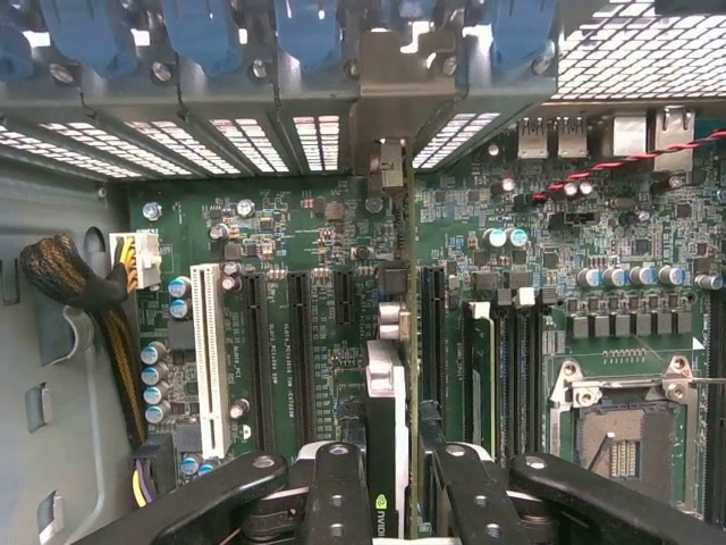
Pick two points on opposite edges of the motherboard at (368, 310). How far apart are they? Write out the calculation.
Real size ≈ 27.5 cm
Opposite edges: (138, 297), (710, 331)
Apparent size = √((710 − 138)² + (331 − 297)²) = 573 px
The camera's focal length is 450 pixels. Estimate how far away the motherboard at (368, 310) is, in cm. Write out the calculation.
Distance from the camera = focal length × real size ÷ apparent size = 450 × 27.5 ÷ 573 = 21.6 cm
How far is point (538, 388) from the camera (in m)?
0.214
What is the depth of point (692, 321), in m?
0.218
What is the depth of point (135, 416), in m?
0.199
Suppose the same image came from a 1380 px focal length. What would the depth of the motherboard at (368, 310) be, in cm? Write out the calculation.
Distance from the camera = focal length × real size ÷ apparent size = 1380 × 27.5 ÷ 573 = 66.2 cm
